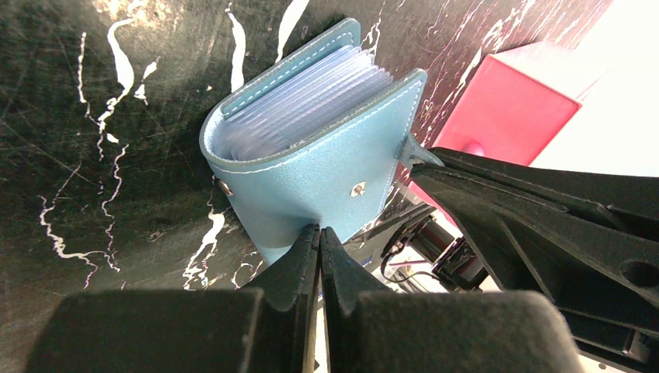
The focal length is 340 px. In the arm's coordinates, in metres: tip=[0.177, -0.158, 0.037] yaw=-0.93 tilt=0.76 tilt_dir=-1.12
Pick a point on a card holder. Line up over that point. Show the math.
Card holder: at (311, 183)
Going straight down, the gripper lands at: (277, 189)
Error right in the image ≈ -0.004 m
Error up in the image ≈ 0.044 m
Image right, in the arm's axes = (cos(yaw), sin(yaw)) = (cos(-0.93), sin(-0.93)) = (0.598, -0.802)
Image up, in the arm's axes = (-sin(yaw), cos(yaw)) = (0.802, 0.598)
Move = error right * image right + error up * image up = -0.004 * (0.598, -0.802) + 0.044 * (0.802, 0.598) = (0.033, 0.030) m
New position = tip + move = (0.177, -0.158) + (0.033, 0.030) = (0.210, -0.128) m
Length of the move = sqrt(0.033^2 + 0.030^2) = 0.045 m
Lined up to begin with (within 0.02 m)? 0.045 >= 0.02, so no
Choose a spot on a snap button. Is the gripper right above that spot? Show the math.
Snap button: at (358, 188)
Going straight down, the gripper lands at: (277, 189)
Error right in the image ≈ 0.021 m
Error up in the image ≈ 0.015 m
Image right, in the arm's axes = (cos(yaw), sin(yaw)) = (cos(-0.93), sin(-0.93)) = (0.598, -0.802)
Image up, in the arm's axes = (-sin(yaw), cos(yaw)) = (0.802, 0.598)
Move = error right * image right + error up * image up = 0.021 * (0.598, -0.802) + 0.015 * (0.802, 0.598) = (0.025, -0.008) m
New position = tip + move = (0.177, -0.158) + (0.025, -0.008) = (0.202, -0.166) m
Length of the move = sqrt(0.025^2 + (-0.008)^2) = 0.026 m
Lined up (within 0.02 m)? 0.026 >= 0.02, so no
